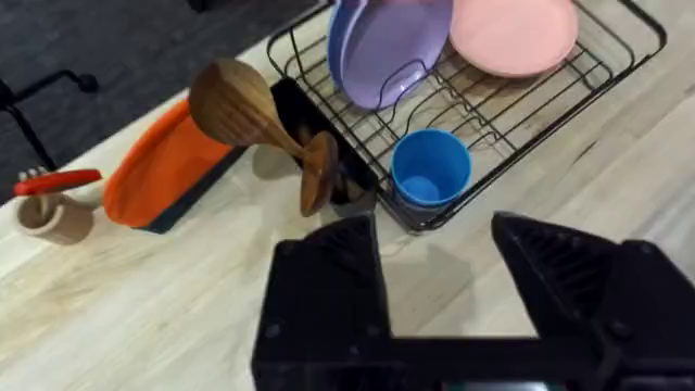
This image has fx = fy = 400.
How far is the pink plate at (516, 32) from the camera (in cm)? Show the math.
Actual span ≈ 16.8 cm
Opposite edges: (450, 39), (576, 39)
Span in the image = 576 - 450 = 126 px
Distance from the camera = focal length × actual span / span in the image = 400 × 16.8 / 126 = 53.3 cm
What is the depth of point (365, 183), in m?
0.417
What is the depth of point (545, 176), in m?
0.522
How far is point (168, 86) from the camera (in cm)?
161.1
